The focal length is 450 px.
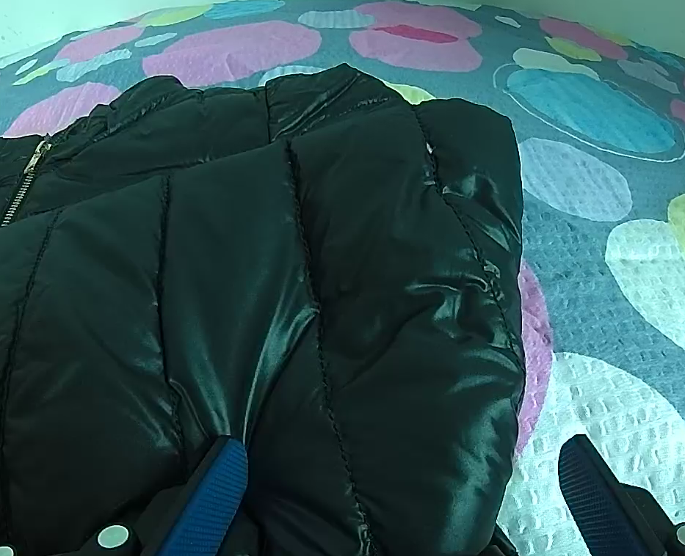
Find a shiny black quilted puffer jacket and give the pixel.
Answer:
(194, 305)

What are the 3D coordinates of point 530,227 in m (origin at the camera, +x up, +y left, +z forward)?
(0.024, -0.082, 0.186)

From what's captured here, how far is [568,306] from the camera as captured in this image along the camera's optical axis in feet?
0.504

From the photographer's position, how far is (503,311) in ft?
0.386

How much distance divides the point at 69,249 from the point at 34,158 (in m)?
0.116

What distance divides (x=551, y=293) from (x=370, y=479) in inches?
4.17

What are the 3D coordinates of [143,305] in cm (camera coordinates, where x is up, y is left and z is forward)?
(-0.7, 5.9, 12.3)

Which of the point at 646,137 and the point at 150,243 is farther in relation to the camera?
the point at 646,137

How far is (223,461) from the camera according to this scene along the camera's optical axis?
0.298 feet

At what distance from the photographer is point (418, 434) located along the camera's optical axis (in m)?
0.097

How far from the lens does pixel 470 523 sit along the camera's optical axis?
88 millimetres

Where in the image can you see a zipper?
(25, 180)

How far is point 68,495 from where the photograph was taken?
0.089 m

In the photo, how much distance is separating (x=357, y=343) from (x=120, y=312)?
70mm

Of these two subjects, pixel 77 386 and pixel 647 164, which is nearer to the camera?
pixel 77 386

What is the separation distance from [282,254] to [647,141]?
0.935 ft

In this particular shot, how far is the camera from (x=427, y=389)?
0.104 metres

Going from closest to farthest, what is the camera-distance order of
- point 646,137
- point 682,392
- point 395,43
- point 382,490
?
point 382,490 < point 682,392 < point 646,137 < point 395,43

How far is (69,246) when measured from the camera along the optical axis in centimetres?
14.1
